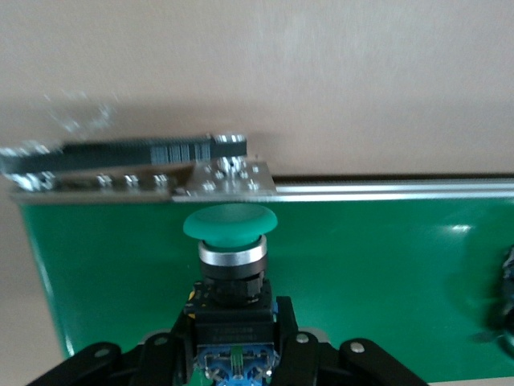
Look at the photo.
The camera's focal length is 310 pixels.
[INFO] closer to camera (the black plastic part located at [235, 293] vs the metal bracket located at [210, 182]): The black plastic part
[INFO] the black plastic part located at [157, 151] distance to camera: 6.7 inches
